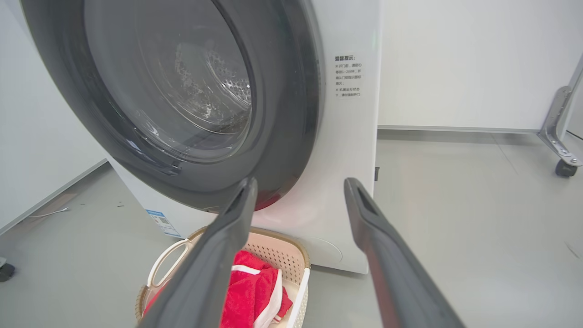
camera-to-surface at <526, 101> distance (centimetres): 68
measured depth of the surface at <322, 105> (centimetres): 27
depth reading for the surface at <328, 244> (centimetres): 44
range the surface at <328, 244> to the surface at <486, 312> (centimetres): 32
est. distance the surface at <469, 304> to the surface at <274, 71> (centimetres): 54
